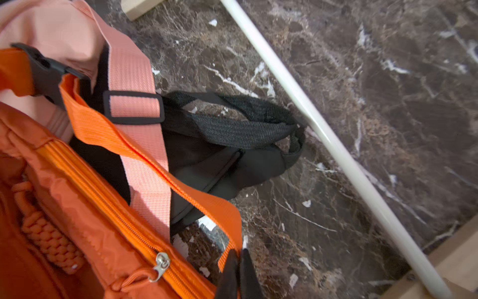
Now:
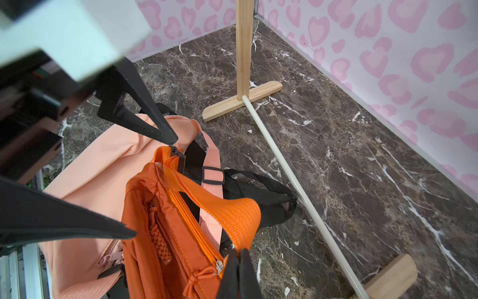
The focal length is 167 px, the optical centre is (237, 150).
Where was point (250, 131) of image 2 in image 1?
[214, 22]
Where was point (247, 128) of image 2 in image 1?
[207, 19]
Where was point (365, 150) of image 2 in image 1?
[435, 20]
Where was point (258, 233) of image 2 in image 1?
[240, 196]
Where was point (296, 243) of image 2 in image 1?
[307, 203]
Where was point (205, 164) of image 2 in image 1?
[115, 87]
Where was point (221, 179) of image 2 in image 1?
[156, 113]
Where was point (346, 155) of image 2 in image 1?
[396, 35]
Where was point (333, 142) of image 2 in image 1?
[372, 15]
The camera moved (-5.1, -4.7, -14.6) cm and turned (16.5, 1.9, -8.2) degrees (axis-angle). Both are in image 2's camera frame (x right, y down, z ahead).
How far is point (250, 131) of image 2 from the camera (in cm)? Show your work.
Same point in image 1: (214, 22)
Lens distortion: small, but non-square pixels can throw off triangulation
Depth by eye ≈ 39.5 cm
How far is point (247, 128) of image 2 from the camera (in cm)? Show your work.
Same point in image 1: (207, 19)
Lens distortion: small, but non-square pixels can throw off triangulation
Depth by eye ≈ 39.7 cm
